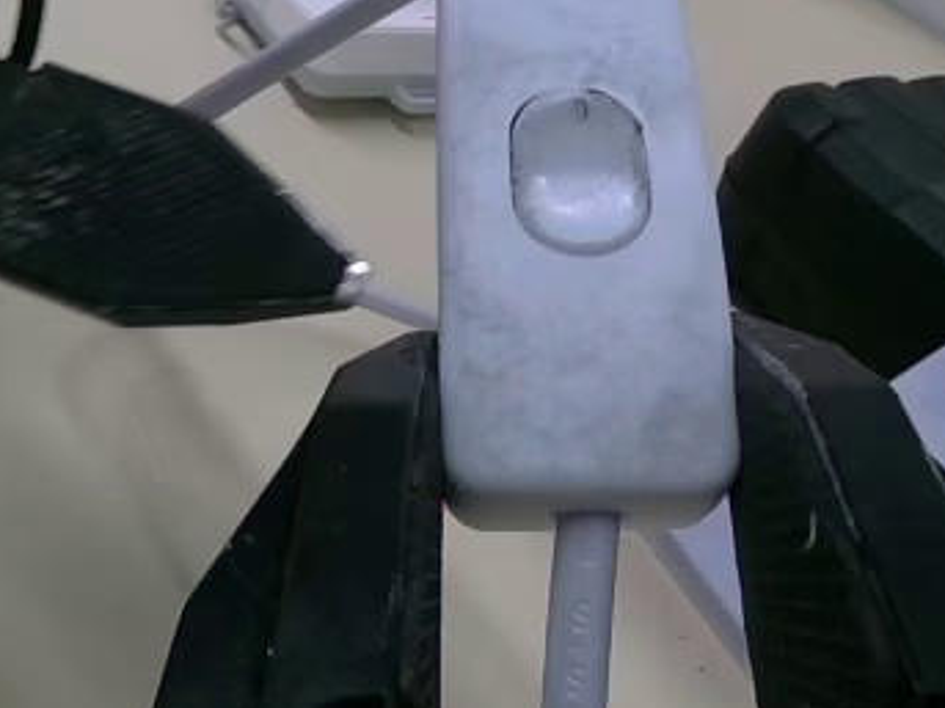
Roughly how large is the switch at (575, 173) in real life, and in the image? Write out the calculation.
Actual size ≈ 1.2 cm
Edge pixels: (511, 173), (648, 173)
Size in the image = 648 - 511 = 137 px
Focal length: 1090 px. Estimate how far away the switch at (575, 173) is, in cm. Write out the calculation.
Depth = focal length · actual size / size in the image = 1090 · 1.2 / 137 = 9.5 cm
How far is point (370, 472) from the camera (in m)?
0.073
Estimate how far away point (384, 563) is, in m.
0.066
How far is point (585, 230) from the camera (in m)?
0.093
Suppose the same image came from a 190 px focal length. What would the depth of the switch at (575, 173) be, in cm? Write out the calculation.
Depth = focal length · actual size / size in the image = 190 · 1.2 / 137 = 1.7 cm
